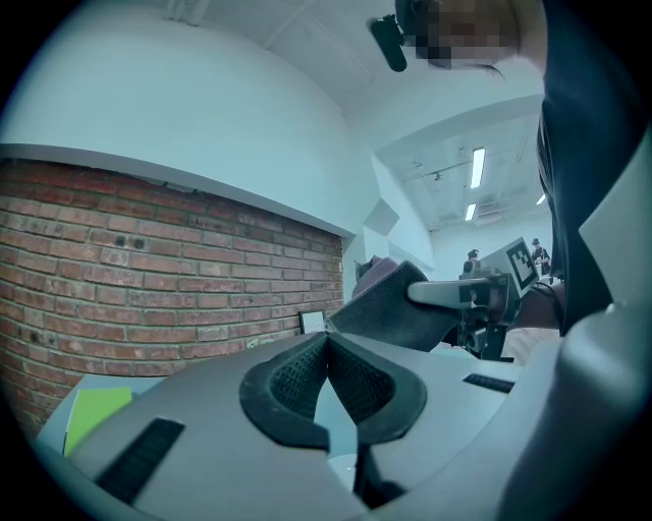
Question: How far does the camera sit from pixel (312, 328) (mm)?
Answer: It's about 752 millimetres away.

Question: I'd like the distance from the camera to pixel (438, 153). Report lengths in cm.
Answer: The camera is 204.1 centimetres from pixel (438, 153).

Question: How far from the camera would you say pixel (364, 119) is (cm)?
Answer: I'd say 122.3 centimetres.

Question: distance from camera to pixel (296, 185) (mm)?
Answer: Somewhere near 714 millimetres.

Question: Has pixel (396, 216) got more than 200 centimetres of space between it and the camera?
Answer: nope

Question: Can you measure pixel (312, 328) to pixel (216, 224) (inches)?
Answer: Estimated: 26.0 inches.

